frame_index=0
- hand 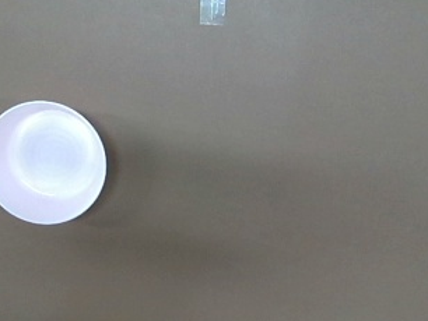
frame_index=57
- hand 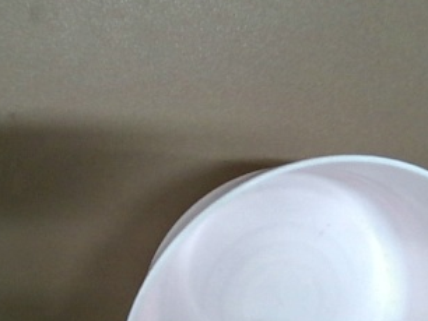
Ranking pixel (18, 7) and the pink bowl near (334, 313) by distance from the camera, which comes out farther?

The pink bowl near (334, 313)

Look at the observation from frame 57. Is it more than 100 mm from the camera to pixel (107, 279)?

Yes

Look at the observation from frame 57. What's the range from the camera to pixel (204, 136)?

Around 174 mm

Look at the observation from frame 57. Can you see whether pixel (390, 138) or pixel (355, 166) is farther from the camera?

Pixel (390, 138)

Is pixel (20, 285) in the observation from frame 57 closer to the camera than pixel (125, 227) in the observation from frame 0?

Yes

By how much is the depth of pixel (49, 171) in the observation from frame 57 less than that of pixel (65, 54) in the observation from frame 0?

363 mm

